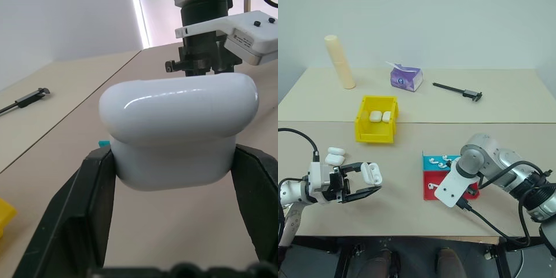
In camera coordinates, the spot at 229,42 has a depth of twenty centimetres.
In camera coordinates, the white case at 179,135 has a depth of seven centimetres.
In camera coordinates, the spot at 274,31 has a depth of eighteen centimetres.
